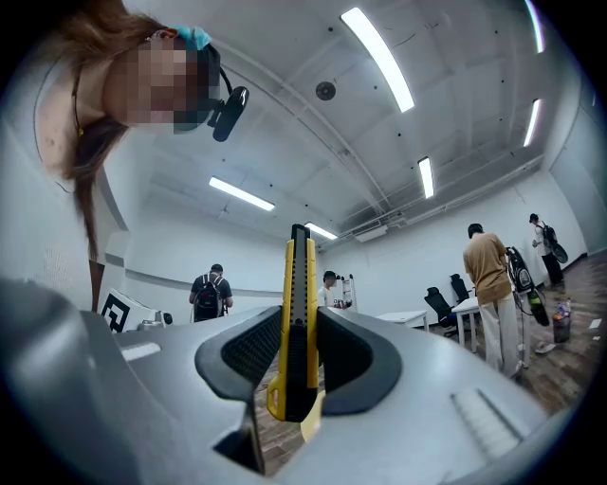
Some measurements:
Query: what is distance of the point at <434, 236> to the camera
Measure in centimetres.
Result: 260.5 cm
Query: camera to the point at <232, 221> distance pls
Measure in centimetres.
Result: 318.0 cm
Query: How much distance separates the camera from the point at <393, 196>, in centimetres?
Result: 311.8 cm
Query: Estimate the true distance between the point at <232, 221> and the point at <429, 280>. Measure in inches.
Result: 186.1 in
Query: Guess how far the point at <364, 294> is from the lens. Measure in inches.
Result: 141.0 in
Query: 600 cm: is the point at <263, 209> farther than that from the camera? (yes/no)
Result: no
